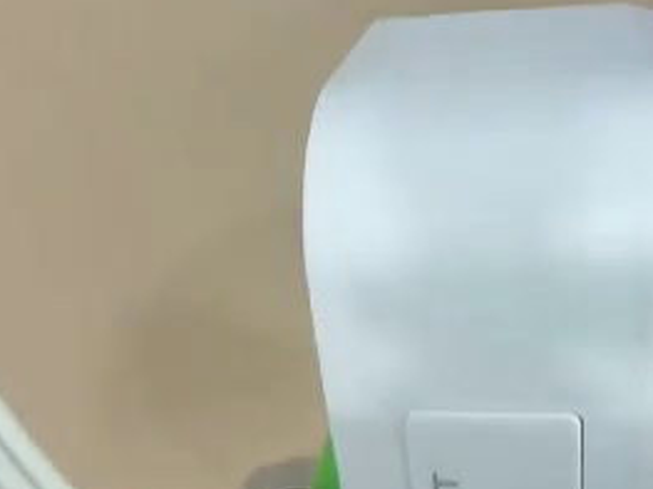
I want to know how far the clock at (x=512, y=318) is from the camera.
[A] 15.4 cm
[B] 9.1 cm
[B] 9.1 cm

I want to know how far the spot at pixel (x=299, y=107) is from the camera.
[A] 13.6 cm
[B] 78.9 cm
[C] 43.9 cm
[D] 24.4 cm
[C] 43.9 cm

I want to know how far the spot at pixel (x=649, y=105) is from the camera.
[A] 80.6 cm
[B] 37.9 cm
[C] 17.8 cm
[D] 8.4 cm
[D] 8.4 cm

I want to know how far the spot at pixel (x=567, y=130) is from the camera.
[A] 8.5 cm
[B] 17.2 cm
[A] 8.5 cm

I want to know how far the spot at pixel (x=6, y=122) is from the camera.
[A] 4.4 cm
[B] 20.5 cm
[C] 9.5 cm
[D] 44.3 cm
[D] 44.3 cm

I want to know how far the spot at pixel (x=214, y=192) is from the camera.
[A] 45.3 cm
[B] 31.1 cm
[A] 45.3 cm

